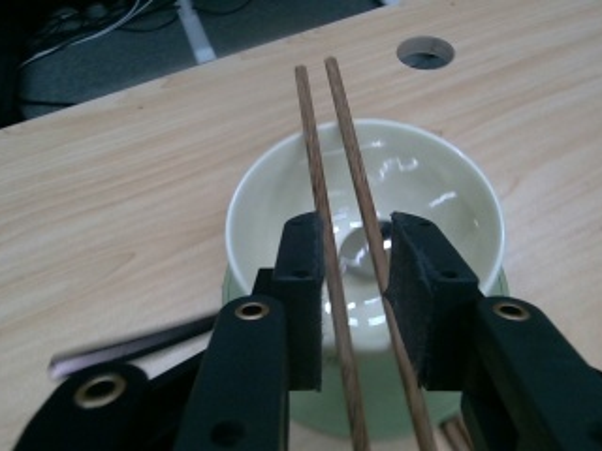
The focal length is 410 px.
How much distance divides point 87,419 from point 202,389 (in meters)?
0.015

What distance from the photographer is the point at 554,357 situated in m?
0.060

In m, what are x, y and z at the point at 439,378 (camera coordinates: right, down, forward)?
(0.029, 0.032, 0.083)

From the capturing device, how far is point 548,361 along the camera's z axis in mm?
59

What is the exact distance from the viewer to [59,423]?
0.054 metres

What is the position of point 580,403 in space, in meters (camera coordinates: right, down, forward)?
(0.037, 0.023, 0.052)

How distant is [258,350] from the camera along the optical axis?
6.3 cm

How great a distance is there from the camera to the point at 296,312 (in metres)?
0.081

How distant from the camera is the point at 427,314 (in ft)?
0.262

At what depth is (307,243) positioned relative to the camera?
0.311 feet

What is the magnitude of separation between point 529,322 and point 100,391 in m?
0.070

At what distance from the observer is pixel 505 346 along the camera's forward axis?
6.3 centimetres

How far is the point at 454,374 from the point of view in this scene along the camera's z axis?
3.26 inches

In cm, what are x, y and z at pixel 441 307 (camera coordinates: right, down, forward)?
(2.7, 1.6, 7.8)
